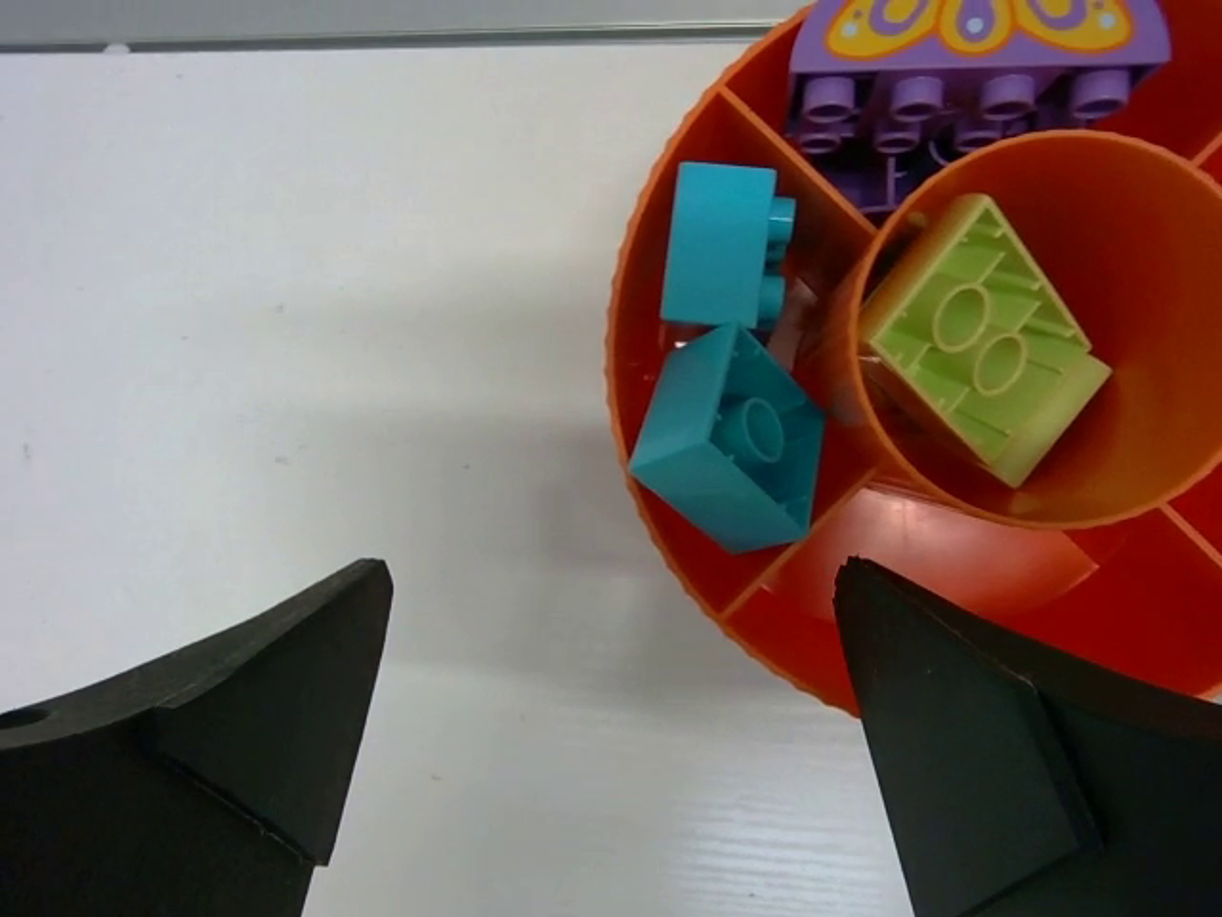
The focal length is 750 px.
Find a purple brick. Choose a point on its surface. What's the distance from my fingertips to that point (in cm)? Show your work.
Where the fingertips would meet: pixel (610, 577), depth ≈ 14.9 cm
Purple brick: pixel (955, 86), depth ≈ 13.7 cm
Ahead = object depth − fingertip depth = 13.7 − 14.9 = -1.2 cm
Right of the fingertips ≈ 6.4 cm
Down from the fingertips ≈ -9.1 cm
Straight-line distance = √(ahead² + right² + down²) = √((-1.2)² + 6.4² + (-9.1)²) = 11.2 cm
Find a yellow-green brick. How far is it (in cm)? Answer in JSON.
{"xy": [984, 341], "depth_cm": 13.9}
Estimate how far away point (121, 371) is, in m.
0.27
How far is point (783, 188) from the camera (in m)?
0.16
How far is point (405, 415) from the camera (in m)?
0.25
